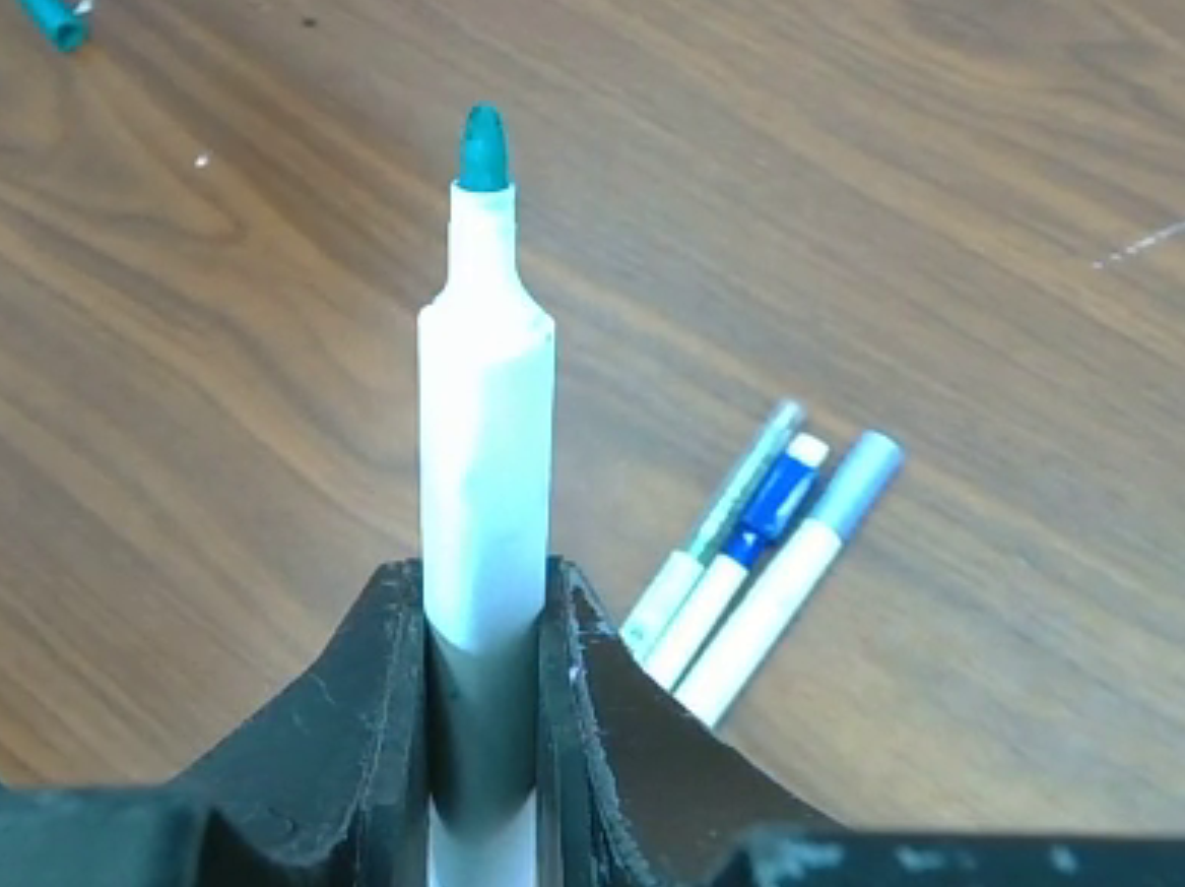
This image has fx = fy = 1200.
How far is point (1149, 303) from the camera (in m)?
0.33
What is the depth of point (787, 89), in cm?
37.0
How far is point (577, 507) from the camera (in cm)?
35.0
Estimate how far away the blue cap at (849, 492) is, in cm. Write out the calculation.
Real size ≈ 2.9 cm
Edges: (826, 526), (887, 438)
Size in pixels = √((887 - 826)² + (526 - 438)²) = 107 px
Distance = focal length · real size / size in pixels = 1200 · 2.9 / 107 = 32.5 cm
